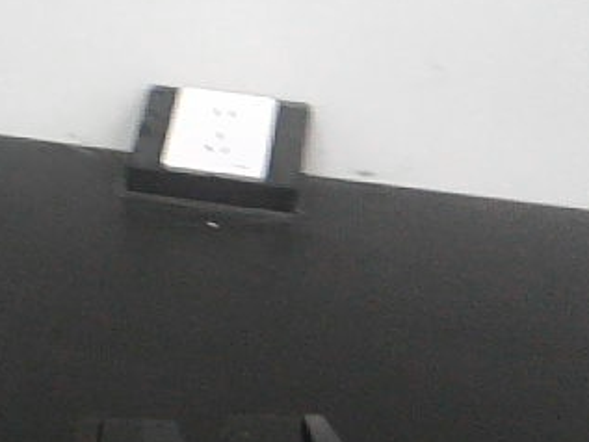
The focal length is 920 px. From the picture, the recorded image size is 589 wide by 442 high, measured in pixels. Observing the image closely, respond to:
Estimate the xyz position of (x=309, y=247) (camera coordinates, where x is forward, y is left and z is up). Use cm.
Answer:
(70.5, -1.1, -2.1)

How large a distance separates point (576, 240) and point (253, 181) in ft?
0.879

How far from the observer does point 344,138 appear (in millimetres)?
822

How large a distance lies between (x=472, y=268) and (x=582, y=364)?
129mm

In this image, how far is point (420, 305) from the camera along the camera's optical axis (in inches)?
25.52

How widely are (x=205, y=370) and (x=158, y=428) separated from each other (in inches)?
17.26

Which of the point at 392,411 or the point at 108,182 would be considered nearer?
the point at 392,411

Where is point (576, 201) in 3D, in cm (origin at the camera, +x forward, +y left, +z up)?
(83.8, -24.6, 1.7)

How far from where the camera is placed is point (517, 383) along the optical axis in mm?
575

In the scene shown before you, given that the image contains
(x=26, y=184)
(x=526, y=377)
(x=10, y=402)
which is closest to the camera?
(x=10, y=402)

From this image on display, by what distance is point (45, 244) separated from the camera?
25.85 inches

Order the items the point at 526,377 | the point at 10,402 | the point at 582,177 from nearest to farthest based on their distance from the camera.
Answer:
the point at 10,402, the point at 526,377, the point at 582,177

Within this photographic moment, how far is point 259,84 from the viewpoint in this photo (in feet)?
2.637

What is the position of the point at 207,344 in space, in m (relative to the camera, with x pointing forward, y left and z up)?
(0.567, 0.054, -0.077)

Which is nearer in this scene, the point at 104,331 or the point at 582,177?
the point at 104,331

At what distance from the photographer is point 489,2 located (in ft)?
2.508

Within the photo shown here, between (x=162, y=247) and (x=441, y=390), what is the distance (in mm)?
234

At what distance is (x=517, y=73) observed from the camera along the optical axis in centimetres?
78.9

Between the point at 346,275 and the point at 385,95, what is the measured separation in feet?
0.658

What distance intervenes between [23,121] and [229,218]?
0.778 ft

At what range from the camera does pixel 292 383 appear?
1.780 ft

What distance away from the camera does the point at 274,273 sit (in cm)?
66.2

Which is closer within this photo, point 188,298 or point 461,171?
point 188,298
